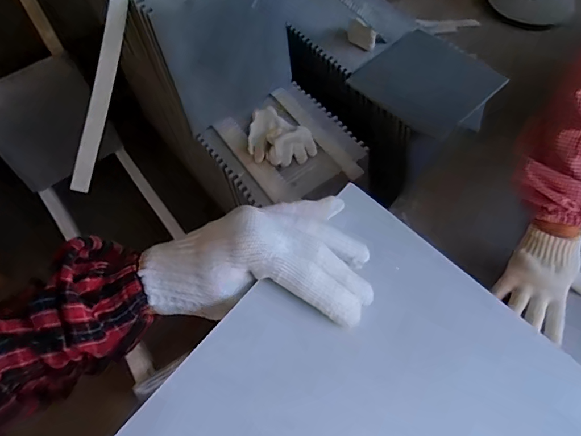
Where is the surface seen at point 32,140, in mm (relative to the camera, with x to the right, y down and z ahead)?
(-768, -231, 1284)

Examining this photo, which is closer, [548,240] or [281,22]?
[548,240]

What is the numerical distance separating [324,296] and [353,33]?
1086 mm

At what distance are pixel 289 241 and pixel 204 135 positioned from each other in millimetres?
828

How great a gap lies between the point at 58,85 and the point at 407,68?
101.2cm

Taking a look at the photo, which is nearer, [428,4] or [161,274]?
[161,274]

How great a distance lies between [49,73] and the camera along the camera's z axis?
1229 mm

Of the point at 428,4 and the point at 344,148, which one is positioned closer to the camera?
the point at 344,148

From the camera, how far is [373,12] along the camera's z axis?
44.04 inches

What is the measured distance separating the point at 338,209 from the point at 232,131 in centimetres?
74.8

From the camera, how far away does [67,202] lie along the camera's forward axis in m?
1.401

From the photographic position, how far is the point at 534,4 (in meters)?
1.988

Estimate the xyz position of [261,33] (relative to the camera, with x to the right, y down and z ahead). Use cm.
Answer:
(-6.7, -42.3, 99.1)

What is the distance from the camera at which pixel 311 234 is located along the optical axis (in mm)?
305

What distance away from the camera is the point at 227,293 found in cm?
28.5

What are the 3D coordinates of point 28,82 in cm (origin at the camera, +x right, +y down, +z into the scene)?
(-73.8, -38.1, 121.4)

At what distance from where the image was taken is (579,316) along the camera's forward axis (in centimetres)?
63.9

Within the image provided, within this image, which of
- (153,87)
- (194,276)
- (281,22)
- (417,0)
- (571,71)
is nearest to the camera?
(194,276)

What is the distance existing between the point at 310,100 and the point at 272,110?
0.415ft

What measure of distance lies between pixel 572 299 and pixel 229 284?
0.599 m

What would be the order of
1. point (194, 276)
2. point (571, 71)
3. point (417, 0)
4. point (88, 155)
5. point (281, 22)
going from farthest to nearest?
point (417, 0), point (281, 22), point (88, 155), point (571, 71), point (194, 276)

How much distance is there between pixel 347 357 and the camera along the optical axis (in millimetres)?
292

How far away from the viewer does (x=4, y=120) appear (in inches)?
47.80
